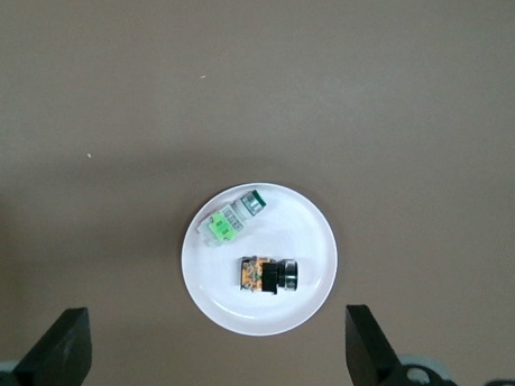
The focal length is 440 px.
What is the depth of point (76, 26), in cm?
51.8
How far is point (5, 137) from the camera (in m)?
0.525
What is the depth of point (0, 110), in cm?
52.3
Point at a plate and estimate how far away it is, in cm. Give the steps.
Position in the image: (290, 230)
Opposite edges: (182, 259), (337, 259)
Size in the image = 337 − 182 = 155 px
Physical size ≈ 18.5 cm
Distance = focal length × physical size / size in the image = 440 × 18.5 / 155 = 52.5 cm
